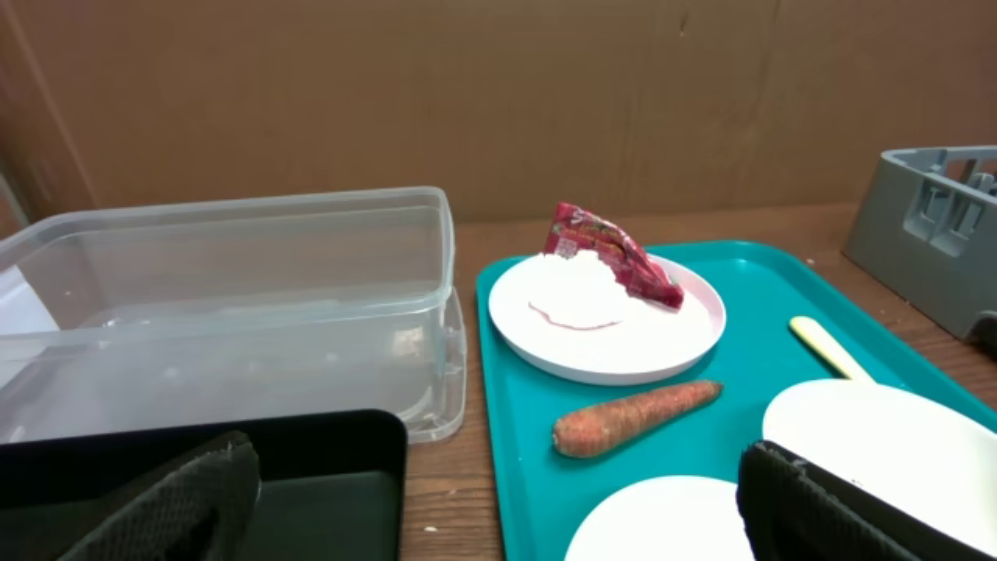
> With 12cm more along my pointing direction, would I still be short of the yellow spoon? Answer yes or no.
yes
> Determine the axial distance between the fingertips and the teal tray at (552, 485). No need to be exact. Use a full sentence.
Only counting the approach direction, the teal tray is forward of the fingertip plane by 13cm.
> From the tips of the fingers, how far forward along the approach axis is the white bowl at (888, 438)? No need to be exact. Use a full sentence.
Counting only the direction the gripper points, the white bowl at (888, 438) is ahead of the jaw tips by 14cm.
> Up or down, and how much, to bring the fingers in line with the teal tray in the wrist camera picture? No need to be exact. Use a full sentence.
On the wrist cam picture, the teal tray is away from where the fingers aim, vertically, by 15cm down.
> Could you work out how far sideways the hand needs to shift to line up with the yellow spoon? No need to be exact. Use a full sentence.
Measured left/right from the fingertips, the yellow spoon sits 23cm to the right.
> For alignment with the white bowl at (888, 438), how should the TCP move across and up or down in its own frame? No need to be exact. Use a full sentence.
The alignment correction needed for the white bowl at (888, 438) in gripper coordinates is 21cm to the right and 12cm down.
